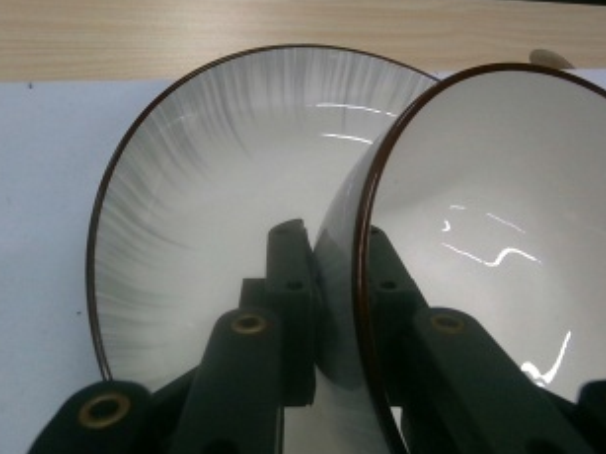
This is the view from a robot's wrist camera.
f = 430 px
> hey which is further back, the spot at x=593, y=10 or the plate at pixel x=200, y=208
The spot at x=593, y=10.
> Along the viewing direction, how far away is the spot at x=490, y=170? Answer in millimetres.
131 mm.
> Is the bowl at pixel x=533, y=237 more in the foreground than the spot at x=336, y=143? Write 1 for yes and 0 for no.
1
> How far is the spot at x=109, y=289 from me, looking through this camera? Answer in millimetres.
105 mm.
> which one closer to camera, the spot at x=528, y=301 or the spot at x=421, y=417?
The spot at x=421, y=417.
> Can you measure the bowl at pixel x=533, y=237 to the plate at pixel x=200, y=208? Answer in millimetres.
111 mm.
> Let me know the depth of the spot at x=267, y=190. Answer in millimetres.
161 mm.
